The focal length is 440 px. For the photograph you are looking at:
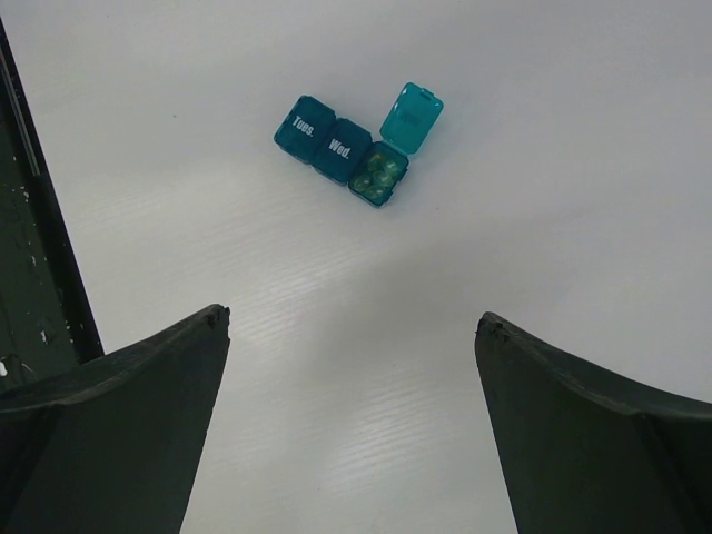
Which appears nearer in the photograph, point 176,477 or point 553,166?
point 176,477

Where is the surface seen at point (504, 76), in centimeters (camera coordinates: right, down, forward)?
(10.6, -13.7, 31.1)

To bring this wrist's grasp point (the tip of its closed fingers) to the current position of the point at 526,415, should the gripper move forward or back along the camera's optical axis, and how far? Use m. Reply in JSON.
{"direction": "back", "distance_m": 0.048}

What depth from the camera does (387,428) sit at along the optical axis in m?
0.299

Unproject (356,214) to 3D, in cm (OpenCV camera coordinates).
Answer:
(-0.1, -3.7, 30.7)

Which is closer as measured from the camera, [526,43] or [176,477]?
[176,477]

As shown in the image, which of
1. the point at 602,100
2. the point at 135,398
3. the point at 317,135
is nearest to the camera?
the point at 135,398

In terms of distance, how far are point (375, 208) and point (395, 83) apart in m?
0.092

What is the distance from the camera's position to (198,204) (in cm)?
31.0

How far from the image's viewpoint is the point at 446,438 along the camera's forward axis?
298 millimetres

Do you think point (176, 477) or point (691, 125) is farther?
point (691, 125)

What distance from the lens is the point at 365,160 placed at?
289 mm

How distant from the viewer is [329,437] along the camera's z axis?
0.982 feet

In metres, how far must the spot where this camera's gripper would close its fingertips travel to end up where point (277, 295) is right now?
0.165

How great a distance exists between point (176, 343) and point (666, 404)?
0.342 feet

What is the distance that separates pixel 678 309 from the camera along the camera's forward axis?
0.301m

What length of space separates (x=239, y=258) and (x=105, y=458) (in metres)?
0.234

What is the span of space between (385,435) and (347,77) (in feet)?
0.834

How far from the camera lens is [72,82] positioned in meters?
0.316

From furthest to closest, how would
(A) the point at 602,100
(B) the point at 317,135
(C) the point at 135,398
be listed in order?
(A) the point at 602,100 > (B) the point at 317,135 > (C) the point at 135,398

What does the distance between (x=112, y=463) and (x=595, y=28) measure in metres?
0.381

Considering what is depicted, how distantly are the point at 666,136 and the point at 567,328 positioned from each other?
15.5 centimetres

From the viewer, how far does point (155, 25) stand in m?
0.317

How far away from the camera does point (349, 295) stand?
0.304 metres

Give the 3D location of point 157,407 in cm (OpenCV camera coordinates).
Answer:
(-4.6, 3.2, 9.9)

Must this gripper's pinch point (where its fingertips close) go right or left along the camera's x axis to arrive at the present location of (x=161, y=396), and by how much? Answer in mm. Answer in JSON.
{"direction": "left", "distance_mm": 43}

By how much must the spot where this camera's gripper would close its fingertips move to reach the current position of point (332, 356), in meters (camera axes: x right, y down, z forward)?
(-0.015, 0.044, 0.153)
